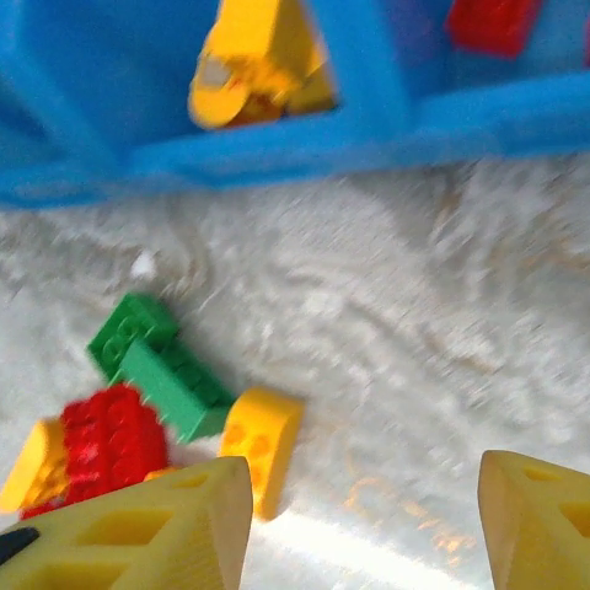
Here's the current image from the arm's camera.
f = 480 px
[request] From the camera's view, does the green lego seen at (141, 318) add to the count of things on the gripper's right side?
Options: no | yes
[reply] no
[request] Which side, left or right, should the arm veer to avoid clipping the green lego seen at (141, 318)?
Options: right | left
[reply] right
